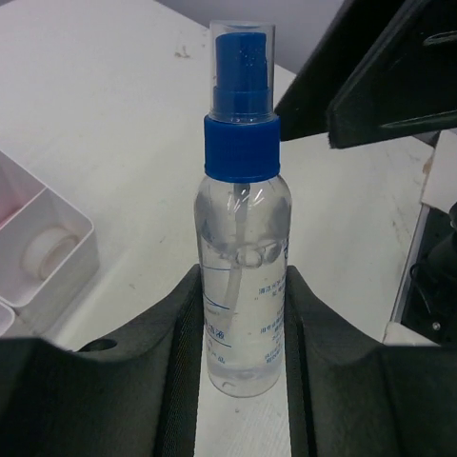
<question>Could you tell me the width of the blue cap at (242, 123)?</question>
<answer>1.6 cm</answer>
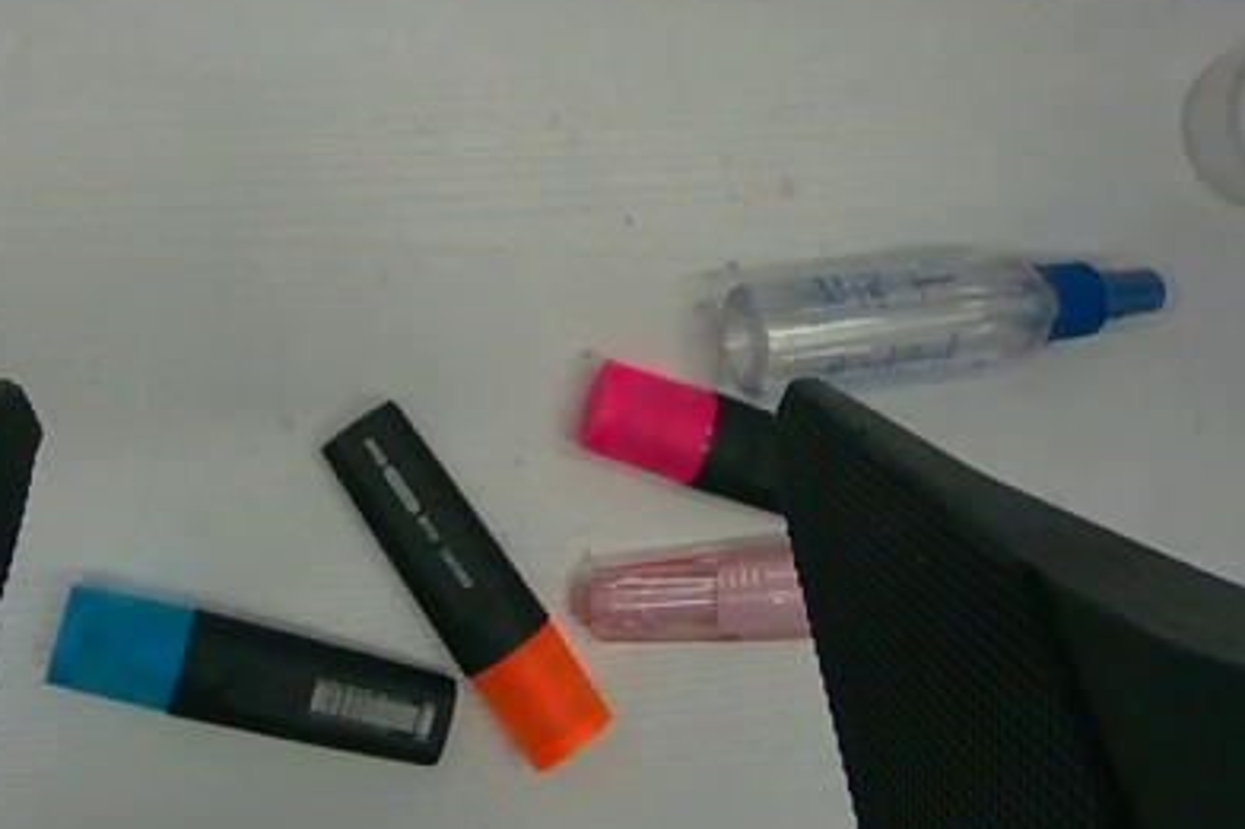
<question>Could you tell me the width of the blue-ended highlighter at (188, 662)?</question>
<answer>2.6 cm</answer>
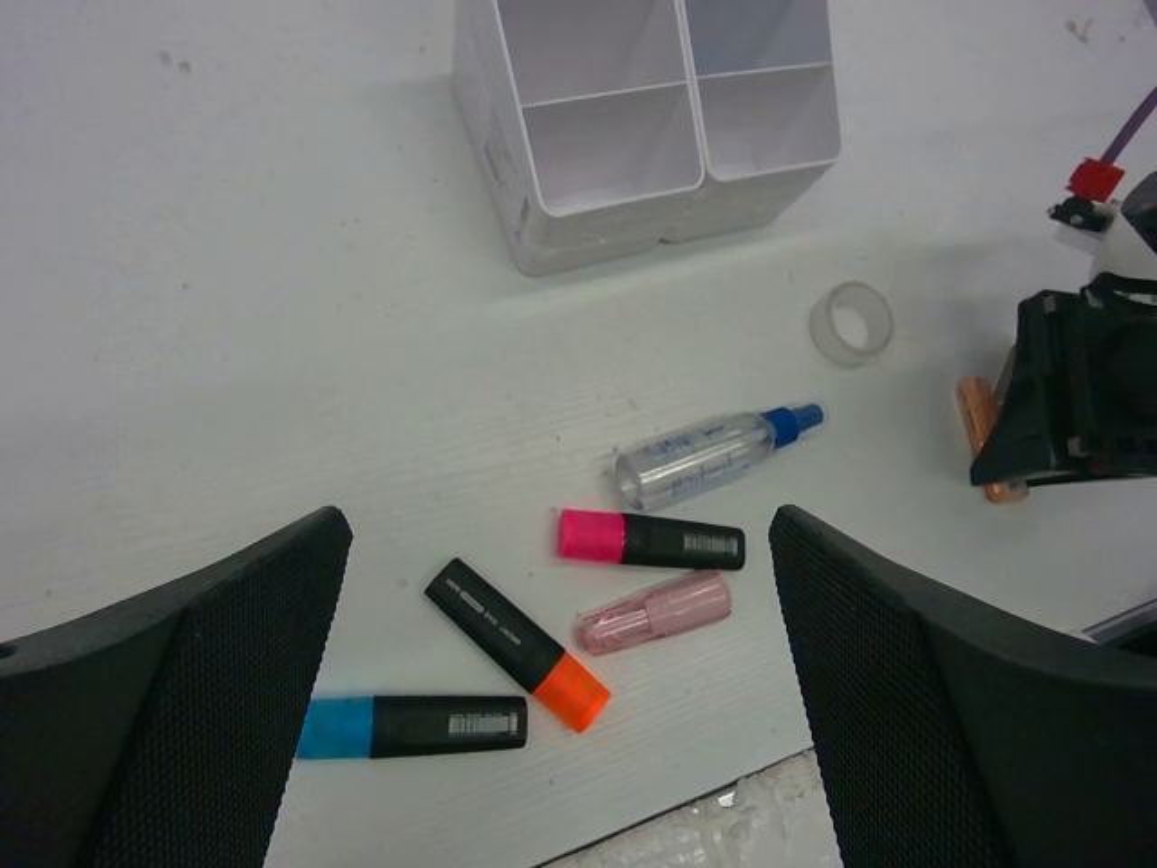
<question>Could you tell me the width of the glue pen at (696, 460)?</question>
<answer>3.7 cm</answer>
